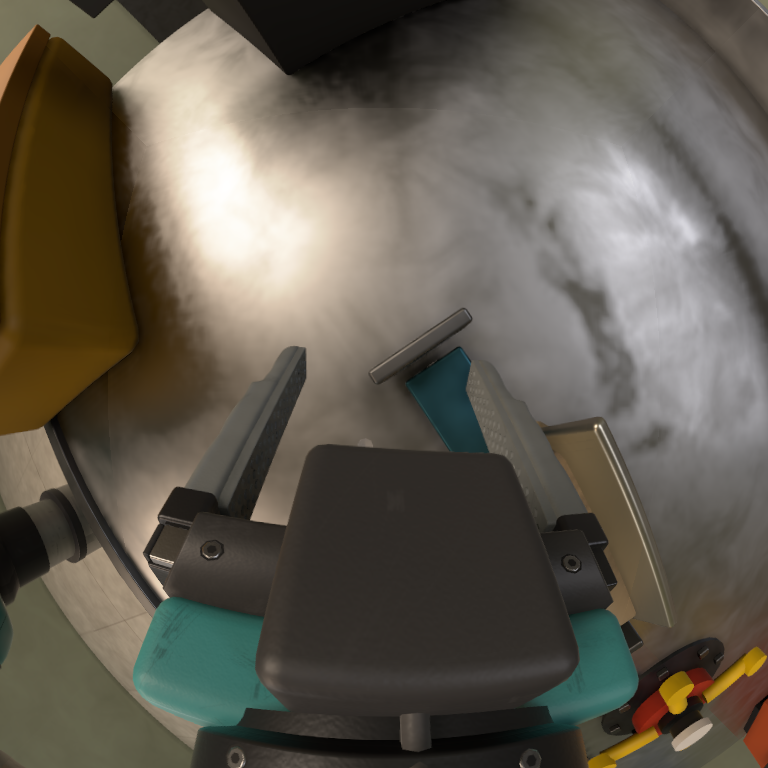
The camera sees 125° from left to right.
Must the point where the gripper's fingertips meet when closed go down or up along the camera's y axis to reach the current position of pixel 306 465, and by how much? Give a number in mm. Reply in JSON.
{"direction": "down", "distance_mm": 19}

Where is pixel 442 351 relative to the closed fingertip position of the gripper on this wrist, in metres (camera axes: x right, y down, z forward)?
(0.031, -0.011, 0.026)

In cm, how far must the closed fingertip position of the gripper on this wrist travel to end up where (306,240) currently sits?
10.0

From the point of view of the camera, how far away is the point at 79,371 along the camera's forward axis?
0.180 metres

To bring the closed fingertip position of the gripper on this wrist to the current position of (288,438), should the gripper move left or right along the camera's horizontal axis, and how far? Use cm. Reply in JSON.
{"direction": "left", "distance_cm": 6.1}

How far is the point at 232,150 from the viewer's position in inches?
7.95

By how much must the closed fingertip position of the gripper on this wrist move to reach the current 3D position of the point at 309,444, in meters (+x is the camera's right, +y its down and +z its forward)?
(-0.047, 0.044, 0.039)

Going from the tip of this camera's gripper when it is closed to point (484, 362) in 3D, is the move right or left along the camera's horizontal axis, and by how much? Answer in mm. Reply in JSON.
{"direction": "right", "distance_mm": 45}

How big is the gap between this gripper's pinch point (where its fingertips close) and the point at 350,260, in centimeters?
7.5

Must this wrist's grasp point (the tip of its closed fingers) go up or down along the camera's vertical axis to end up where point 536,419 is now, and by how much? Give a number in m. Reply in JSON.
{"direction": "down", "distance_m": 0.028}

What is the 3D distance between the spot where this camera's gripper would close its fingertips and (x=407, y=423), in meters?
0.045

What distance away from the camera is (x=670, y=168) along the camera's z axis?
0.163 meters

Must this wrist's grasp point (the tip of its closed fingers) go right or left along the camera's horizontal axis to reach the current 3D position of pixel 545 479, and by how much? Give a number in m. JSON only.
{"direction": "right", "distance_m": 0.044}

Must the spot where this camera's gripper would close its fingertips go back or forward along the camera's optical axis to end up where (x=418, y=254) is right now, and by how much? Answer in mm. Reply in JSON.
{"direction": "forward", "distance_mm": 24}

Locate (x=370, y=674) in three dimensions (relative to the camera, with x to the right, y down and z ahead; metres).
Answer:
(-0.001, 0.024, 0.022)

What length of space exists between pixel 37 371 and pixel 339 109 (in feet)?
0.862

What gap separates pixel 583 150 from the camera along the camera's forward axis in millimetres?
173

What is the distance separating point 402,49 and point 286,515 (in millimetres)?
350

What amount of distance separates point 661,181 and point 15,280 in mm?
407

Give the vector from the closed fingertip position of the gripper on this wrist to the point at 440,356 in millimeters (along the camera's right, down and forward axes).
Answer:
(30, -8, 26)
